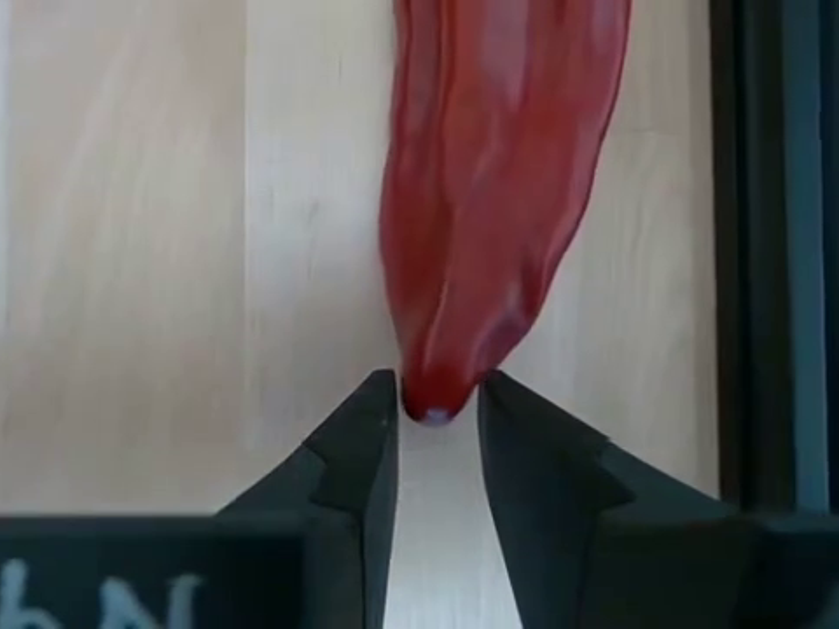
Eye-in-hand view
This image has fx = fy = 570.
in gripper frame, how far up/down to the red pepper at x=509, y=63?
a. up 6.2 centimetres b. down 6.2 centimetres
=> a
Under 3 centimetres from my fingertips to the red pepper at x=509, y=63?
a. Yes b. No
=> b
